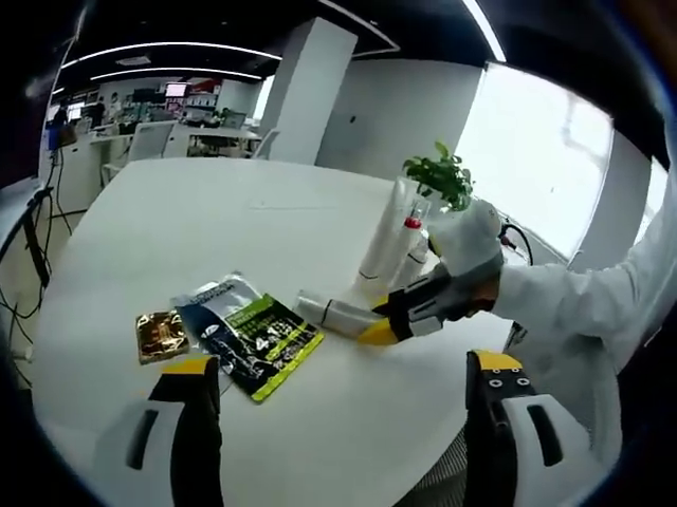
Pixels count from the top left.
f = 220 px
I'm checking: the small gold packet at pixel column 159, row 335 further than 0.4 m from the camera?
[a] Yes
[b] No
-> b
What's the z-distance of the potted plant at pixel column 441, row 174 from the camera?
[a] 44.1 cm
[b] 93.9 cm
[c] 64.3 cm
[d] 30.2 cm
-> b
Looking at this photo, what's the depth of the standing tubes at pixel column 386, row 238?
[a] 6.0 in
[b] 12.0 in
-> b
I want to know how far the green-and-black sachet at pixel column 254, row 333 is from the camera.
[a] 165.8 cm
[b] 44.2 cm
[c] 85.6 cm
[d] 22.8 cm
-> d
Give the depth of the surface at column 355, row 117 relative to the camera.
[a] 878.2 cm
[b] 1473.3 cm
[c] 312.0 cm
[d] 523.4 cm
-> c
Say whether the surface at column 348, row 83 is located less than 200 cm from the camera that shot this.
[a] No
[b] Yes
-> a
